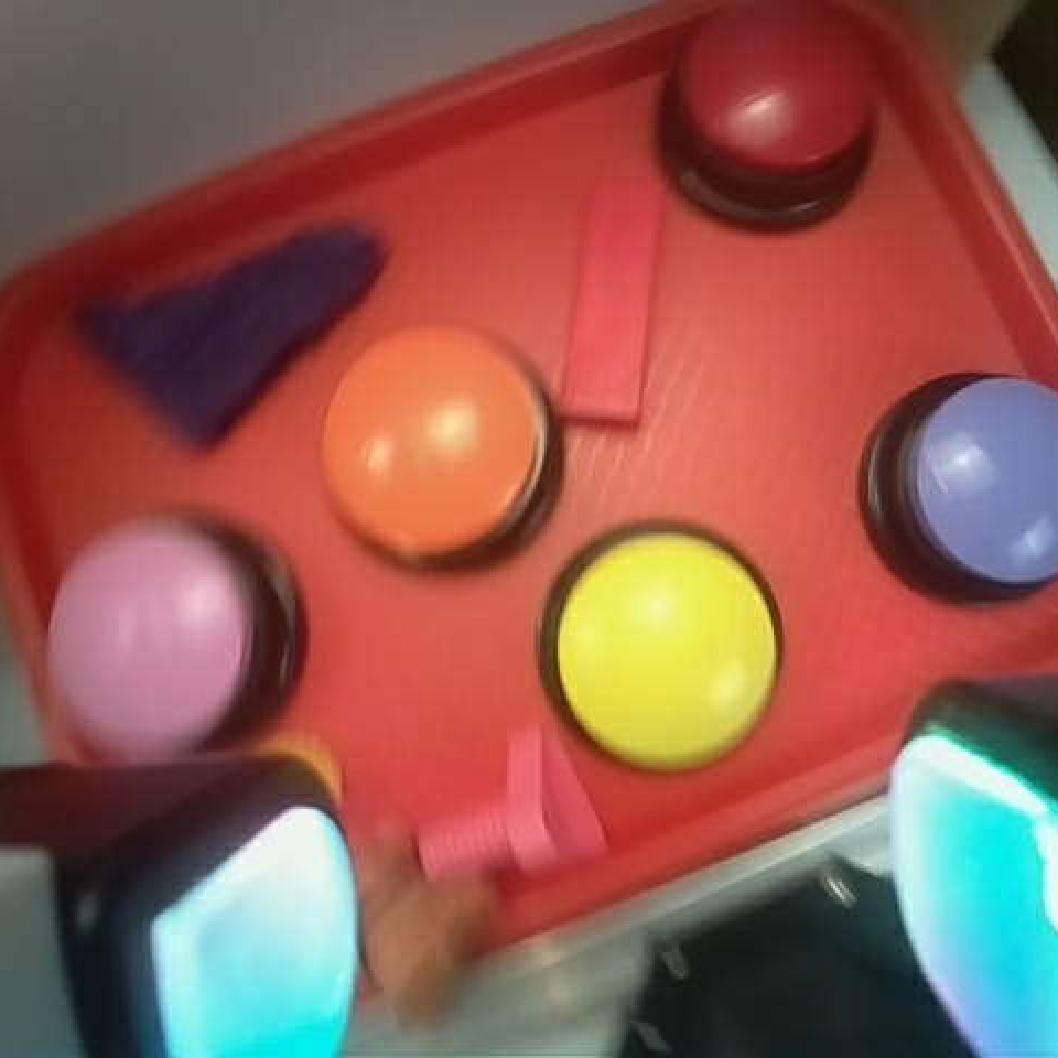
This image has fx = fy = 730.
### If a waterline drawn on the image rose steadily from its bottom edge, which of the block seen at x=613, y=296 or the red button seen at x=770, y=100 would it reach last?
the red button

### If the image were displayed upside down on a monitor, which of the red button seen at x=770, y=100 or the block seen at x=613, y=296 would a viewer see further up the screen?
the block

### Counting pixel columns from the left edge, does the red button seen at x=770, y=100 come after the middle column?
yes

